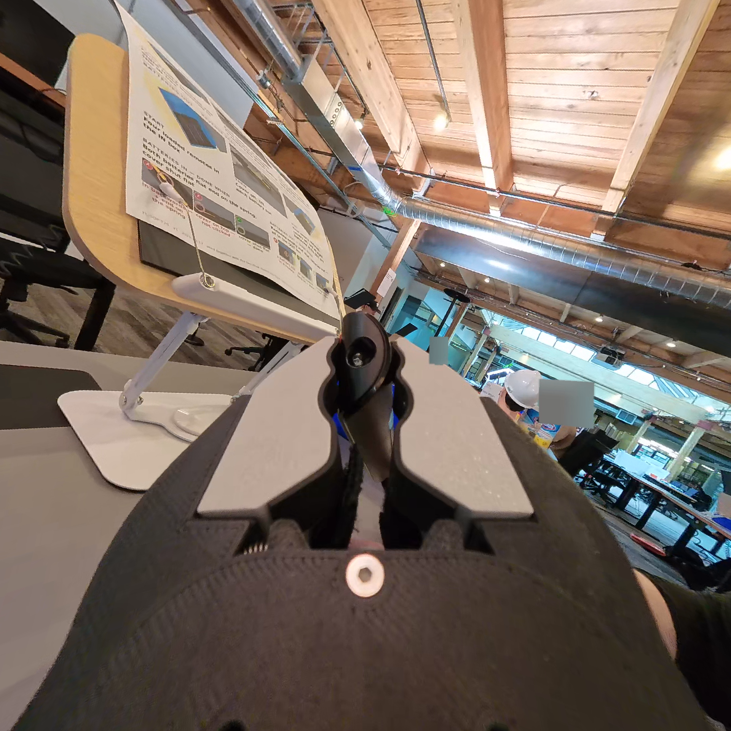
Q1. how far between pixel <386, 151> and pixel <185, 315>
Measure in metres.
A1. My estimate is 5.105 m.

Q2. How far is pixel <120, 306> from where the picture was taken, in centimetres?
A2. 309.4 cm or so.

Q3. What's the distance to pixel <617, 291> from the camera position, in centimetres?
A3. It's about 367.8 cm away.

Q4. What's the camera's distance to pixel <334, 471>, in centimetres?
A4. Around 7.3 cm.

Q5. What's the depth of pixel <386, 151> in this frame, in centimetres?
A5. It's roughly 438.0 cm from the lens.

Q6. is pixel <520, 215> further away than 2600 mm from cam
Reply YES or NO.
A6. YES.

